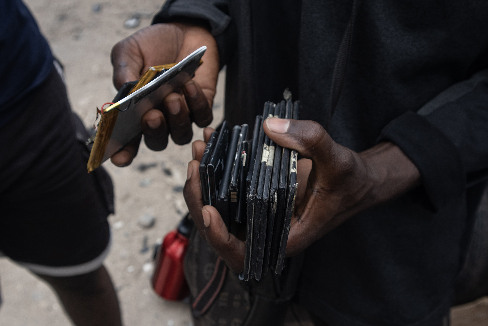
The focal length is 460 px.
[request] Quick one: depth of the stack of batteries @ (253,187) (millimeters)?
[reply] 291 mm
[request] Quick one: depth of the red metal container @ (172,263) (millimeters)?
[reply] 679 mm
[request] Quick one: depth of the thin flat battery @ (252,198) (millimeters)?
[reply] 286 mm
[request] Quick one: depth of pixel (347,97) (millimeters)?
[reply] 411 mm
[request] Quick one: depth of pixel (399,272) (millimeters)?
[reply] 424 mm
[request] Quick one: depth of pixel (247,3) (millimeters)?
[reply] 413 mm
